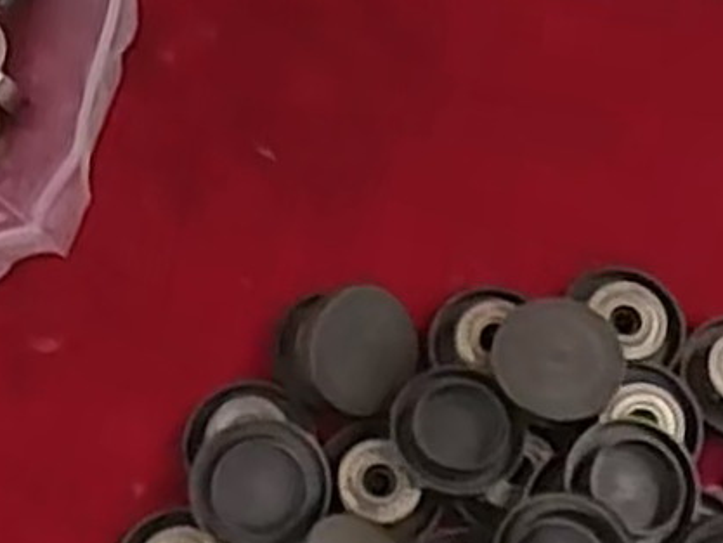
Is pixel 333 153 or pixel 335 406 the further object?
pixel 333 153

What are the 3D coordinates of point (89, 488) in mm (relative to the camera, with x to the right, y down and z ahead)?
(-69, 55, 330)

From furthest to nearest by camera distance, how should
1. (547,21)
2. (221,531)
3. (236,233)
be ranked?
(547,21), (236,233), (221,531)

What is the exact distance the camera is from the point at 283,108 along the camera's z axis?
37.5 cm

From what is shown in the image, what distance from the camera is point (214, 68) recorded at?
373 millimetres

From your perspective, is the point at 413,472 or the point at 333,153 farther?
the point at 333,153

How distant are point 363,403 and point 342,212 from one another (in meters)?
0.061

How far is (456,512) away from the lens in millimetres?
328

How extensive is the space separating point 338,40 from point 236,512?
0.147 meters

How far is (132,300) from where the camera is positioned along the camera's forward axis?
349 millimetres

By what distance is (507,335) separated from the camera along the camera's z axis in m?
0.329

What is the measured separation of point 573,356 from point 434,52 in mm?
113

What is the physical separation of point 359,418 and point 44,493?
0.081m

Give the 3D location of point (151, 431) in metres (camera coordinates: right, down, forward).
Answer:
(-0.054, 0.041, 0.338)

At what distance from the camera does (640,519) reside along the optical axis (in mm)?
316

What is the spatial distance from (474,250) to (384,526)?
0.278ft

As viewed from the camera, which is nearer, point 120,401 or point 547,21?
point 120,401

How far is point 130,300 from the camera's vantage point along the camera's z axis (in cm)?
34.9

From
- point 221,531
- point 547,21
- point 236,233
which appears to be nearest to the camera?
point 221,531

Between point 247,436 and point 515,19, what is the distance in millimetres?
159

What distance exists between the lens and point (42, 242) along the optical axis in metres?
0.340

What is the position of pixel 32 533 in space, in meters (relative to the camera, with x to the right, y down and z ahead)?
(-0.081, 0.065, 0.323)

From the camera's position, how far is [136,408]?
339 millimetres
